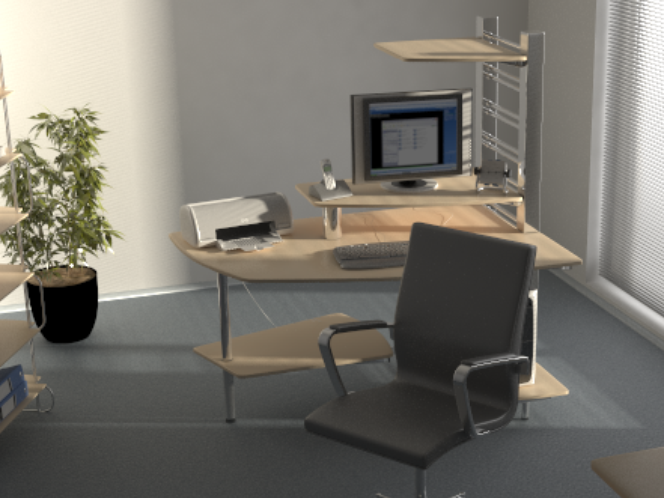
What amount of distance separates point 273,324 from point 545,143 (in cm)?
209

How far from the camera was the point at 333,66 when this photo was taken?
23.3 ft

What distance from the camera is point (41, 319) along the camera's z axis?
21.2 feet

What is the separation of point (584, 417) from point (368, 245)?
118 cm

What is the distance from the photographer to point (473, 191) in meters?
5.61

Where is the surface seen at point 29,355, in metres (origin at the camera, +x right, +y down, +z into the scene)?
(-1.41, 0.50, 6.38)

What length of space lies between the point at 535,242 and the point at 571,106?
5.60 ft

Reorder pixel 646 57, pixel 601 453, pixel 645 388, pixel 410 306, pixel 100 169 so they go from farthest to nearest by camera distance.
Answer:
pixel 100 169 > pixel 646 57 > pixel 645 388 > pixel 601 453 > pixel 410 306

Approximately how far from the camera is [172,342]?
6.49 metres

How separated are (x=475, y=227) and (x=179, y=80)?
1.99 meters

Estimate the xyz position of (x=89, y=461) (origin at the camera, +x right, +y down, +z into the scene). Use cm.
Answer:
(-95, 83, 530)

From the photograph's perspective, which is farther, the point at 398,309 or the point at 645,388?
the point at 645,388

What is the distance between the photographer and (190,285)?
7196 millimetres

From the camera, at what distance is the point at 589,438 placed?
17.5ft

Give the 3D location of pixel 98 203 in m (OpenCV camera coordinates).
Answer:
(-1.19, -0.23, 6.95)

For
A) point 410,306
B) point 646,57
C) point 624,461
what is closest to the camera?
point 624,461

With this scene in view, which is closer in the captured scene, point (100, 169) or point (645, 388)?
point (645, 388)

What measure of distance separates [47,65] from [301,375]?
2026mm

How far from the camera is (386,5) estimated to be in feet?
23.2

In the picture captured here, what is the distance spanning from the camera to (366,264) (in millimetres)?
5182

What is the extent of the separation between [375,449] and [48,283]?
2.74 metres

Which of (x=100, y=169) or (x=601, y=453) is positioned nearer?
(x=601, y=453)

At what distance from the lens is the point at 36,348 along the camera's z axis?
6.46 metres
